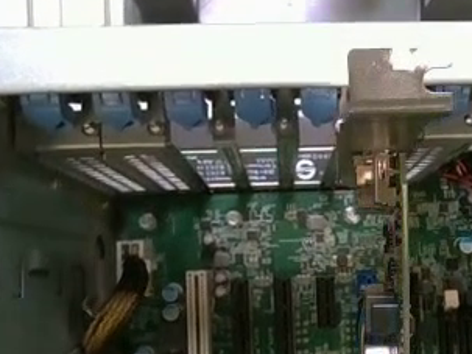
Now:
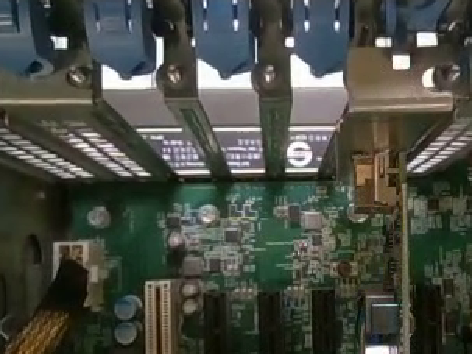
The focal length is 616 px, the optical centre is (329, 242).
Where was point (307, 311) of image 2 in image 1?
[313, 294]
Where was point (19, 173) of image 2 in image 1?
[92, 190]
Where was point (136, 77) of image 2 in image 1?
[194, 128]
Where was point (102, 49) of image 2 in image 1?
[174, 112]
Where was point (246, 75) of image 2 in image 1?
[268, 125]
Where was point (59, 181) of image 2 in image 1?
[118, 194]
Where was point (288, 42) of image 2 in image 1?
[297, 102]
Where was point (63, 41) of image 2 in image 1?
[144, 104]
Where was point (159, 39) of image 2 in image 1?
[209, 102]
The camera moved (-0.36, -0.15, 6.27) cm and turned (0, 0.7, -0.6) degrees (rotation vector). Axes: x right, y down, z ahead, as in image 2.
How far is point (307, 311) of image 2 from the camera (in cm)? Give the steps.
In image 1: (313, 294)
Lens distortion: small
With the camera's turn undone = (313, 294) rotated by (0, -0.7, 0.6) degrees = (305, 294)
Shift in y = 294 - 311 = -17 px
Pixels from centre = 294 - 242 = 52 px
Depth = (focal length * move down - pixels from centre * move ahead) / shift = (616 * (-0.15) - 52 * 6.27) / (-17) = (-92.4 - 326.04) / (-17) = -418.44 / (-17) = 24.6 cm
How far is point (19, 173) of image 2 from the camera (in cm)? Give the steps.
In image 1: (92, 190)
Lens distortion: small
With the camera's turn undone = (92, 190) rotated by (0, -0.7, 0.6) degrees = (84, 187)
Shift in x = 84 - 19 = 65 px
Pixels from centre = 84 - 329 = -245 px
Depth = (focal length * move right - pixels from centre * move ahead) / shift = (616 * (-0.36) - (-245) * 6.27) / 65 = (-221.76 - (-1536.15)) / 65 = 1314.39 / 65 = 20.2 cm
